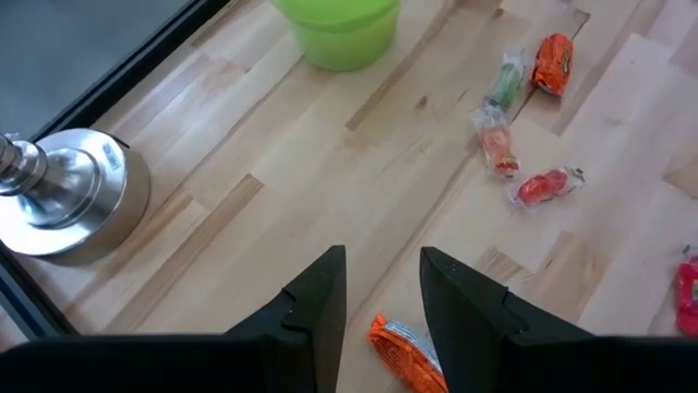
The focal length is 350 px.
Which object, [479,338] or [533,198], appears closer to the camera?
[479,338]

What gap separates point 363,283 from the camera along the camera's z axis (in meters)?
0.300

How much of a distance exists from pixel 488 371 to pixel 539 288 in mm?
260

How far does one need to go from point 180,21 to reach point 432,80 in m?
0.295

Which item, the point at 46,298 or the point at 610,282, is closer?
the point at 610,282

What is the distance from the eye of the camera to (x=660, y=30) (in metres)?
0.363

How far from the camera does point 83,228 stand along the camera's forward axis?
304 millimetres

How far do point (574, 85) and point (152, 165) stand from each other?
1.422ft

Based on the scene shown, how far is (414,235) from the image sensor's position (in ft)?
1.020

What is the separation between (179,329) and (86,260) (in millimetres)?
114

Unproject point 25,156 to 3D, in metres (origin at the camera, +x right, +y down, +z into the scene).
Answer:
(-0.259, -0.034, 0.277)

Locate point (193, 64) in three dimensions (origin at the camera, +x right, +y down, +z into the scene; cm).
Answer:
(-18.1, -15.4, 40.0)

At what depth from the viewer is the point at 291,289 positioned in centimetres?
7.6

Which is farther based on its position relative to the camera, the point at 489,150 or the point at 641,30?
the point at 641,30

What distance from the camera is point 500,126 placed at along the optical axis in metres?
0.338

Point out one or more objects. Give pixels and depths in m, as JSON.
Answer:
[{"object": "orange candy", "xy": [406, 349], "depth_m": 0.263}]

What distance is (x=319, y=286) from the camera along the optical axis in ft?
0.252

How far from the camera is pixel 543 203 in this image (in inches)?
12.22
